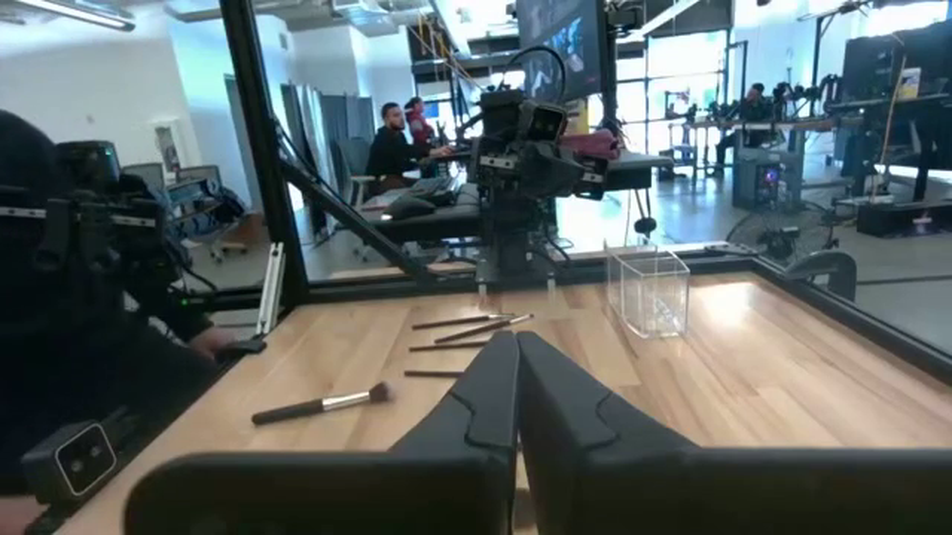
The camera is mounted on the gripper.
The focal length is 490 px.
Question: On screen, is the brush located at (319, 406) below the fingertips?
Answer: Yes.

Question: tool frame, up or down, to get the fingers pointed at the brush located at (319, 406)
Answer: Down.

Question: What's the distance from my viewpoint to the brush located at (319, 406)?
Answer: 47.2 cm.

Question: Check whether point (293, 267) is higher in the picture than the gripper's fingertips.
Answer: Yes.

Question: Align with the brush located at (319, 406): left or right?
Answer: Left.

